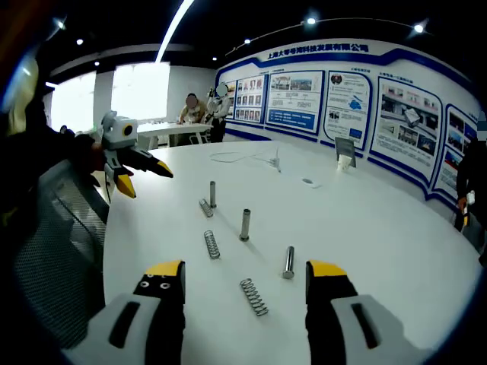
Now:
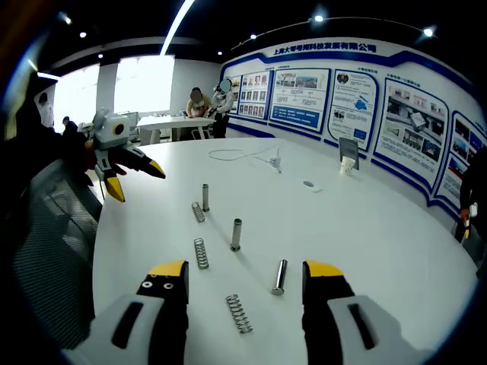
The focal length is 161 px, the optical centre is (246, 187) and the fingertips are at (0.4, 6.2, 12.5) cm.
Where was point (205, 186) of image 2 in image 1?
[212, 183]
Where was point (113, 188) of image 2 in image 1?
[124, 185]
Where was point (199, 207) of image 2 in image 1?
[207, 204]
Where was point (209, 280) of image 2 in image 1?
[221, 268]
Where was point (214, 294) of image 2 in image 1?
[226, 281]
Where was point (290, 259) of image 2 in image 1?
[296, 247]
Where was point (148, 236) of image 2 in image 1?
[159, 231]
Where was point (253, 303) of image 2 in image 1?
[265, 286]
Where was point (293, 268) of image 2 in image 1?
[299, 254]
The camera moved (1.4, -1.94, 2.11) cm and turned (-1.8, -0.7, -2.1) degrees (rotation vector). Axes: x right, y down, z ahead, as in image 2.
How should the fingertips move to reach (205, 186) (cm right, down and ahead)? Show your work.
In image 1: (212, 183)
Lens distortion: small
Corrected for the turn = (212, 183) rotated by (1.8, 0.7, 2.1) degrees = (214, 177)
Shift in x = 214 - 205 = 9 px, too small to triangulate
Estimated depth ~ 29.9 cm
Right of the camera ~ -7.9 cm
Down from the camera ~ -0.1 cm
From the fingertips = (right, down, depth) - fingertips = (-7.9, -0.1, 29.9) - (0.4, 6.2, 12.5) = (-8.3, -6.3, 17.4) cm
Between the fingers? no
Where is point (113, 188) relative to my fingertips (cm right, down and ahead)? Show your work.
In image 1: (124, 185)
Lens distortion: too large to triangulate
Estimated depth ~ 18.7 cm
Right of the camera ~ -20.8 cm
Down from the camera ~ 0.2 cm
From the fingertips = (right, down, depth) - fingertips = (-20.8, 0.2, 18.7) - (0.4, 6.2, 12.5) = (-21.2, -6.0, 6.2) cm
Between the fingers? no
